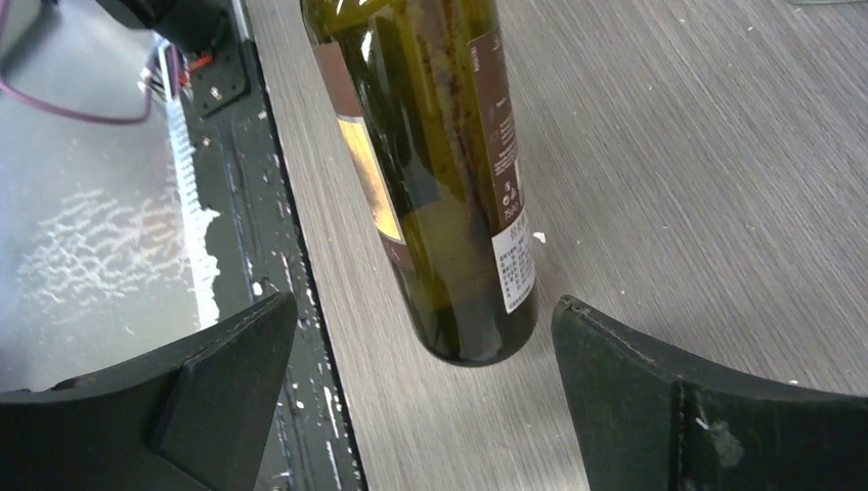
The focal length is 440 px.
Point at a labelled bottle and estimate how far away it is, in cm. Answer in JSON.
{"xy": [407, 53], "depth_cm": 14.9}
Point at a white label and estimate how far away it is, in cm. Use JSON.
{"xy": [516, 270], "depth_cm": 20.7}
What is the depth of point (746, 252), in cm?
27.4
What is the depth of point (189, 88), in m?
0.49
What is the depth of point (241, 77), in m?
0.46
